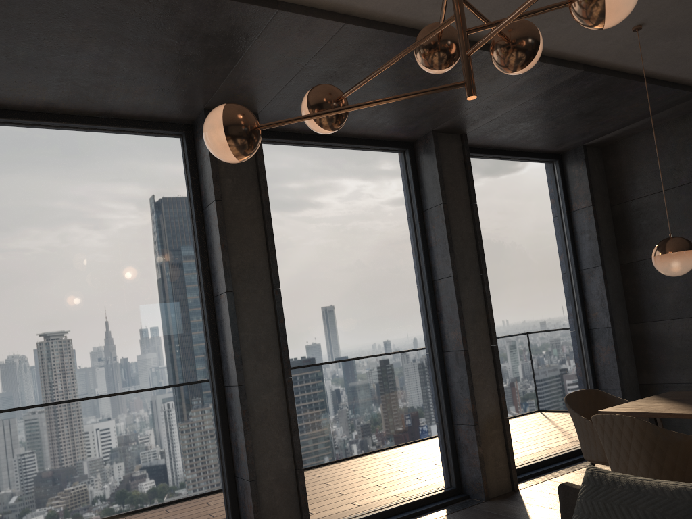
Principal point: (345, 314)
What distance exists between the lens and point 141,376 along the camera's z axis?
12.3 feet

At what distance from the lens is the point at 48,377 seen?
3.49 meters

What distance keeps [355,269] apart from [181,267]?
1364 mm

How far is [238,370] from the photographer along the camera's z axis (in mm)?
3779

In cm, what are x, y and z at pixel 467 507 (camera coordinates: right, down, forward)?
(94, 149, 462)

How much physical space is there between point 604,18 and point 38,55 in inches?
105

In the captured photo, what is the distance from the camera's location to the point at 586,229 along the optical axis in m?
5.91

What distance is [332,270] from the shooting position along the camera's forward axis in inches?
180

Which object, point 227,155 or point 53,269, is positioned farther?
point 53,269

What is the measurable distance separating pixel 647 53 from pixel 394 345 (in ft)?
8.90

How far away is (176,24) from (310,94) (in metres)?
1.03

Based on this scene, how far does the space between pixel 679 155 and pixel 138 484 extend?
5.26 m

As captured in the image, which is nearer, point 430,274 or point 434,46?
point 434,46

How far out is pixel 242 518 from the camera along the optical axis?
3909 millimetres

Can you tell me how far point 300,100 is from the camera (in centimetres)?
394

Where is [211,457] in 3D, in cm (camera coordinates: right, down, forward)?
(-88, 95, 393)

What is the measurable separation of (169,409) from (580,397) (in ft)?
9.15

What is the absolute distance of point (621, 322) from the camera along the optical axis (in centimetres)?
590

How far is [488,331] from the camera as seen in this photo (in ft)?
16.3

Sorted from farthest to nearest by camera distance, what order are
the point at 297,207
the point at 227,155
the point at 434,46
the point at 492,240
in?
the point at 492,240, the point at 297,207, the point at 434,46, the point at 227,155

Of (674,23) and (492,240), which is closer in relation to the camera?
(674,23)

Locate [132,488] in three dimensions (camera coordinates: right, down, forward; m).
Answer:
(-1.31, 1.07, 3.66)

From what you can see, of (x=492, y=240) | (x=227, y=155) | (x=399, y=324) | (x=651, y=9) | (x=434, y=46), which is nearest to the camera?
(x=227, y=155)
